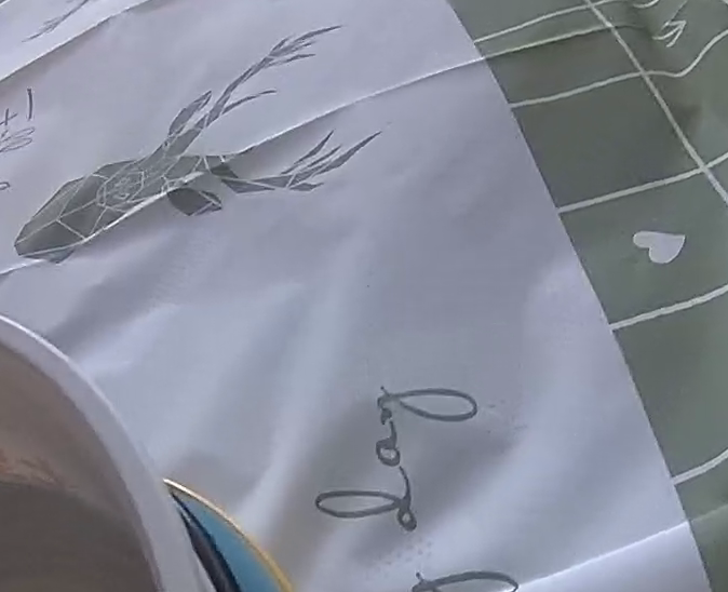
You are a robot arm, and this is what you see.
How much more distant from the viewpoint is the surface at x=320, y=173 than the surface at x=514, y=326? 6.6 cm.
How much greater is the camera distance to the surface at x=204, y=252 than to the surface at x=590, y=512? 10.6 cm.
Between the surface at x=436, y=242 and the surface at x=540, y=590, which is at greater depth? The surface at x=436, y=242.
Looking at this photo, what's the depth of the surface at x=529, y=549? 17.2 cm.
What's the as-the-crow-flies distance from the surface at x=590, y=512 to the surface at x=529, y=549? 1.6 cm.
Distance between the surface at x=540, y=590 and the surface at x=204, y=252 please 16.8 cm.
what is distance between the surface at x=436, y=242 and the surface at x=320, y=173 6.0 cm.
